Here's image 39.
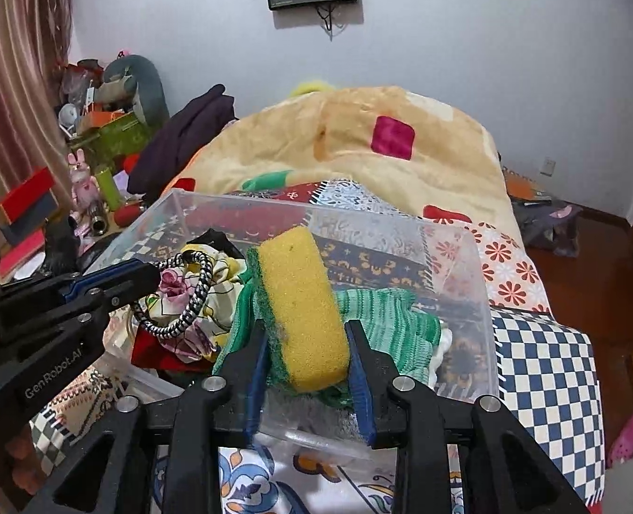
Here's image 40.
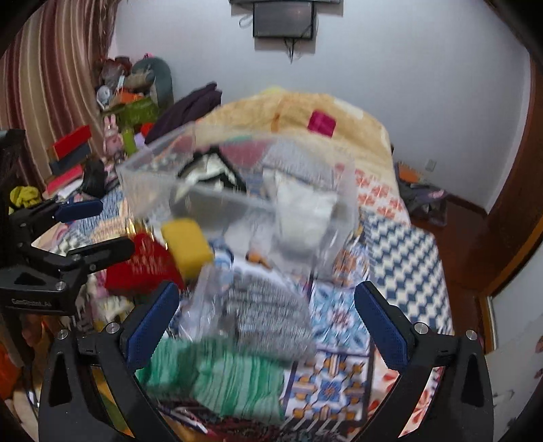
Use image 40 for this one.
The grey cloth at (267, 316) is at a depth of 12.7 cm.
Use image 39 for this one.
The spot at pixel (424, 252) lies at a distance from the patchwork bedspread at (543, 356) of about 14.8 cm.
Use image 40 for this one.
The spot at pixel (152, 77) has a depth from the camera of 120.4 cm.
